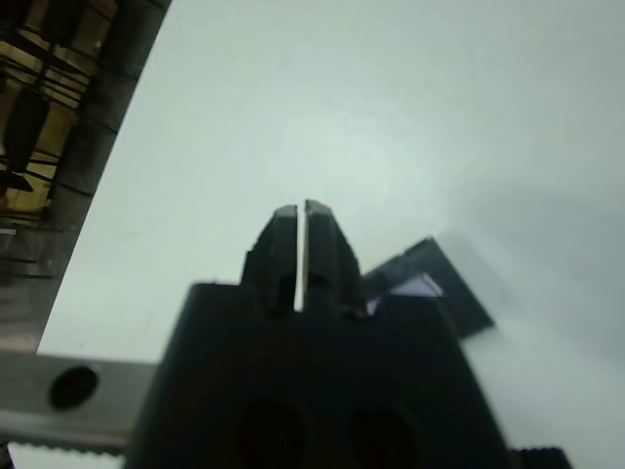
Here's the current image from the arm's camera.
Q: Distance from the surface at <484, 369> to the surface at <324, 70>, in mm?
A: around 259 millimeters
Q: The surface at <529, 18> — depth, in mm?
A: around 181 millimeters
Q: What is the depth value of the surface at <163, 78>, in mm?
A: around 392 millimeters
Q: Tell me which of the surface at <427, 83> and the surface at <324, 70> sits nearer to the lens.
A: the surface at <427, 83>
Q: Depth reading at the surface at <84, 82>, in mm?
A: around 2067 millimeters
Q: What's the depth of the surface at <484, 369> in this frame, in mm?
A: around 169 millimeters
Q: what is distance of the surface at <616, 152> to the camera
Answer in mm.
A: around 151 millimeters
